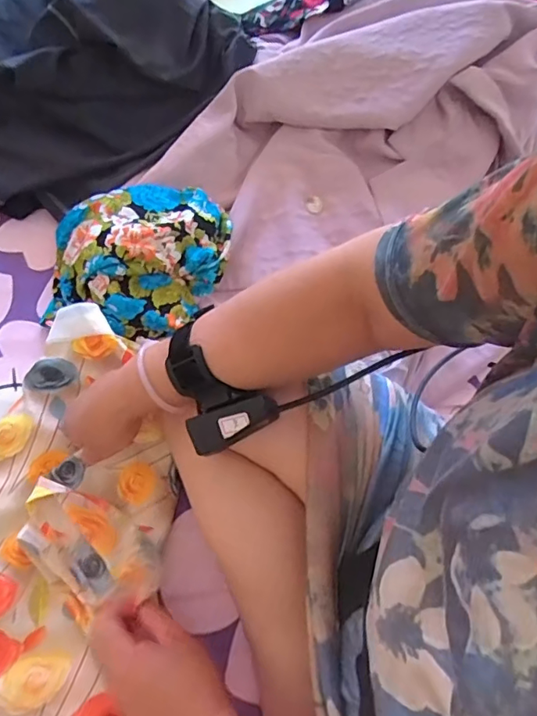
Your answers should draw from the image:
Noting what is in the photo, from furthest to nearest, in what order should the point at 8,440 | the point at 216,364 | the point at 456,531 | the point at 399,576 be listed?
the point at 8,440, the point at 216,364, the point at 399,576, the point at 456,531

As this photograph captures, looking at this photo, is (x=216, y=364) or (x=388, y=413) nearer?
(x=216, y=364)

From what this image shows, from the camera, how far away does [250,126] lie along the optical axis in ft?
2.223

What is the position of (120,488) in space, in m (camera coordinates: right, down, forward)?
(-0.150, 0.130, 0.527)

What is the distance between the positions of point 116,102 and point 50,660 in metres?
0.620

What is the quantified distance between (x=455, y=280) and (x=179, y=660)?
1.151ft

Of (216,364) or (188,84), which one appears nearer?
(216,364)

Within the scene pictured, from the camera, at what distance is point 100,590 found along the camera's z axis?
49.4 centimetres

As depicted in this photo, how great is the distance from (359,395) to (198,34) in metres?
0.543

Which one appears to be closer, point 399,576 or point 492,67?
point 399,576

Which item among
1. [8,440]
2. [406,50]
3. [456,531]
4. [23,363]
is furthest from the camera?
[406,50]

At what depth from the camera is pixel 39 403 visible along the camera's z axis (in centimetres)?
52.6

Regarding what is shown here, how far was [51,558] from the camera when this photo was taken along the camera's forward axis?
48.9 cm

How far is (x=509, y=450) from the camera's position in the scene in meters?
0.244

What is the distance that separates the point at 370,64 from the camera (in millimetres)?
625

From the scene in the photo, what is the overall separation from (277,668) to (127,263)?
1.320ft

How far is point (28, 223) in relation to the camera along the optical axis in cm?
63.6

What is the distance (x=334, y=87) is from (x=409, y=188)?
159mm

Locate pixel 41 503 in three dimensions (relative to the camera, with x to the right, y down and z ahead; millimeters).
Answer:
(-220, 140, 503)

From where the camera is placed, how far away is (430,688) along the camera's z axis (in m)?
0.287

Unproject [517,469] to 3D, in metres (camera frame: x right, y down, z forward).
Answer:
(0.107, 0.047, 0.243)

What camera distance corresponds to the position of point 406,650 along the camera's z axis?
0.301 m

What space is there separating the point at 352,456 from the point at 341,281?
0.149m
